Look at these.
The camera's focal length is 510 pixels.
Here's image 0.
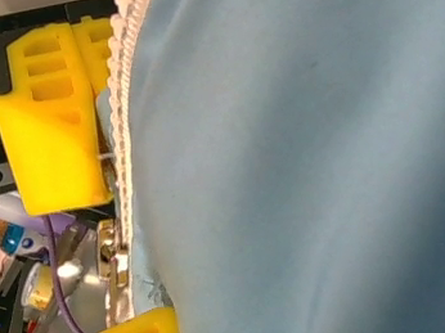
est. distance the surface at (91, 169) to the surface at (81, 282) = 0.750 meters.
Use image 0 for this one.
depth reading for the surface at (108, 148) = 0.118 meters.
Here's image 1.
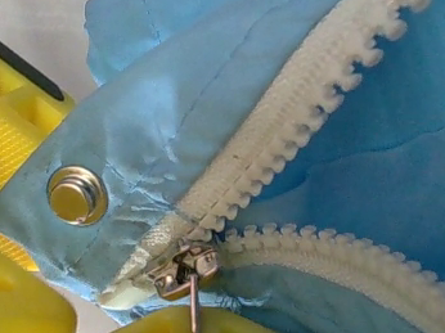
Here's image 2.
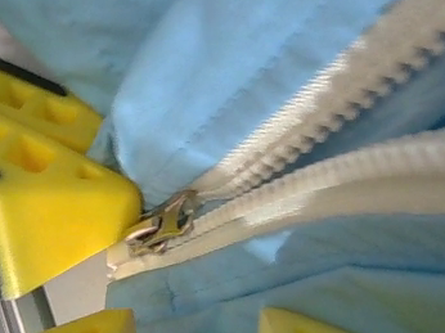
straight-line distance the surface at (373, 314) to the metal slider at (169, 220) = 0.055 meters.
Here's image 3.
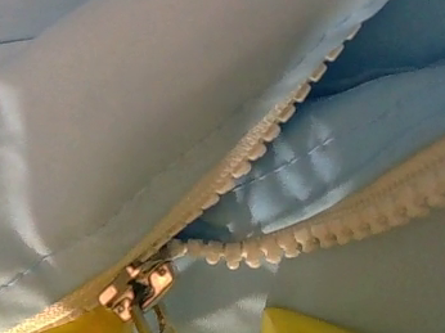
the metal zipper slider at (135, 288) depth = 0.089 meters.
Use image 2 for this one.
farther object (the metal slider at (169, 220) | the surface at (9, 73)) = The surface at (9, 73).
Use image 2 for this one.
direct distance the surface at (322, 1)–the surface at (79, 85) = 0.085 meters.
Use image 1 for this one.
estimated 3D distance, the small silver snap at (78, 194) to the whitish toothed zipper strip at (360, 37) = 0.053 meters.
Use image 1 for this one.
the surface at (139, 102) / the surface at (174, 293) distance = 0.035 meters.
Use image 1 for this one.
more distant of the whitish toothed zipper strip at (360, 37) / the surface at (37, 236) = The surface at (37, 236).
